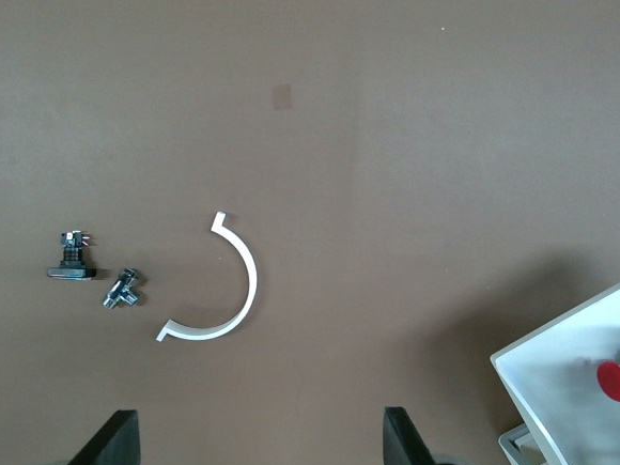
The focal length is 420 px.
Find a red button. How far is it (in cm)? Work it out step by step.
Position in the image: (613, 376)
Edges: (612, 361), (612, 398)
Size in the image = 398 - 361 = 37 px
Physical size ≈ 3.7 cm
Depth = focal length · physical size / size in the image = 420 · 3.7 / 37 = 42.0 cm
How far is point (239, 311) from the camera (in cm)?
57.8
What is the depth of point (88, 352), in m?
0.59
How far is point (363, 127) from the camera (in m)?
0.53
